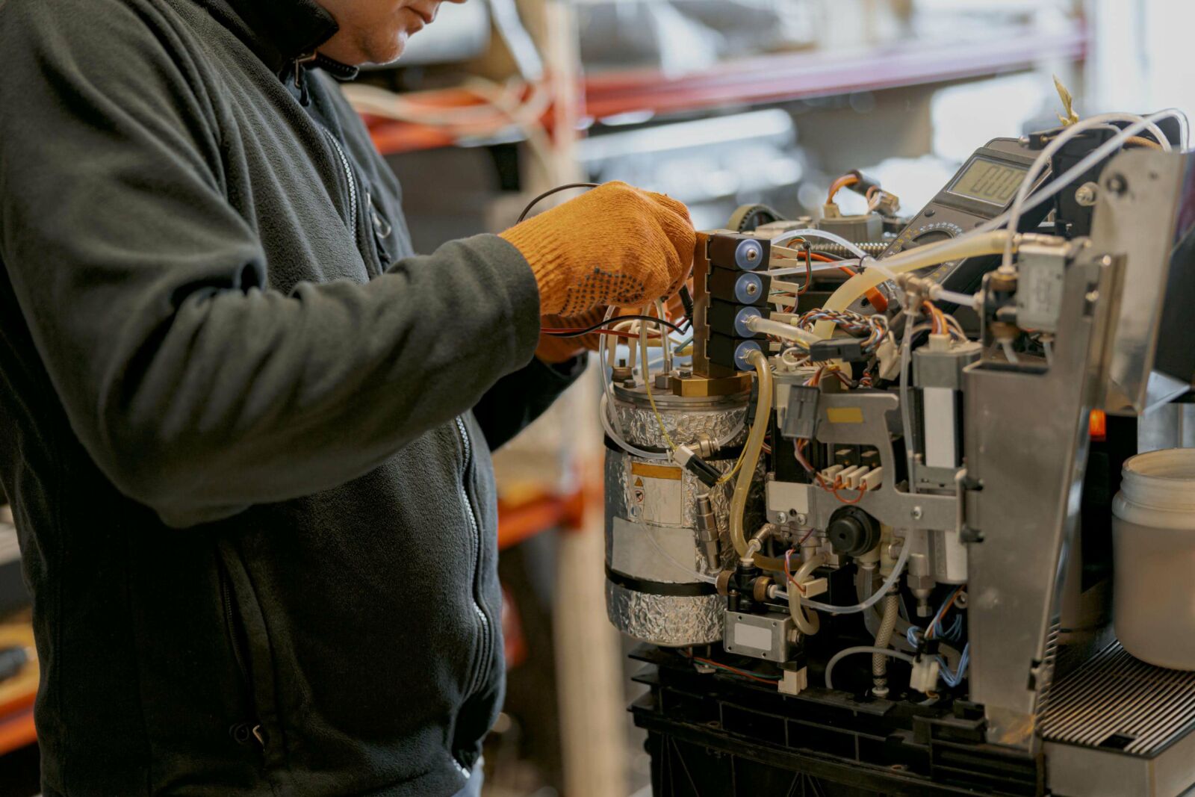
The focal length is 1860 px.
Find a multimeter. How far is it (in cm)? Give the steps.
Position in the image: (973, 207)
Endpoints: (925, 275), (1028, 147)
Apparent size = √((1028 - 925)² + (275 - 147)²) = 164 px
Real size ≈ 11.2 cm
Depth = focal length · real size / apparent size = 1860 · 11.2 / 164 = 127.0 cm
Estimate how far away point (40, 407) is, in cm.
120.9
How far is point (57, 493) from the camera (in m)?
1.220
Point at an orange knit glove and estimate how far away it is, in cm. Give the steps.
Position in the image: (607, 249)
Endpoints: (529, 261), (693, 237)
Apparent size = √((693 - 529)² + (261 - 237)²) = 166 px
Real size ≈ 11.0 cm
Depth = focal length · real size / apparent size = 1860 · 11.0 / 166 = 123.3 cm
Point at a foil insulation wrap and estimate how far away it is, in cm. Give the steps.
Position in the image: (666, 520)
Endpoints: (659, 644), (673, 396)
Apparent size = √((673 - 659)² + (644 - 396)²) = 248 px
Real size ≈ 16.8 cm
Depth = focal length · real size / apparent size = 1860 · 16.8 / 248 = 126.0 cm
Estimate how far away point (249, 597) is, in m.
1.228
